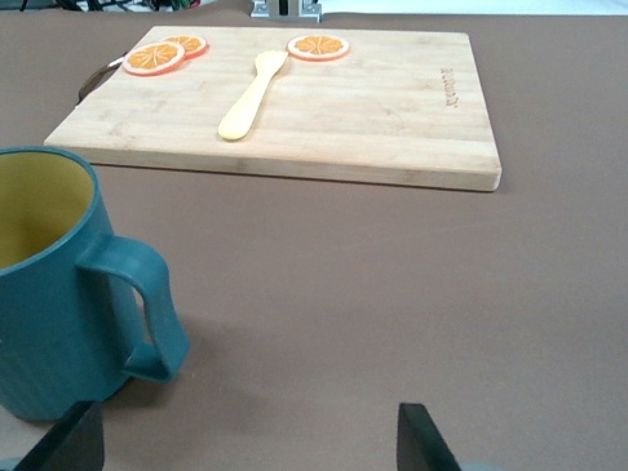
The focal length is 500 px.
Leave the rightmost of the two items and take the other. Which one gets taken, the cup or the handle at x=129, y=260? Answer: the cup
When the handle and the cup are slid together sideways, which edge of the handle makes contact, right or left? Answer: left
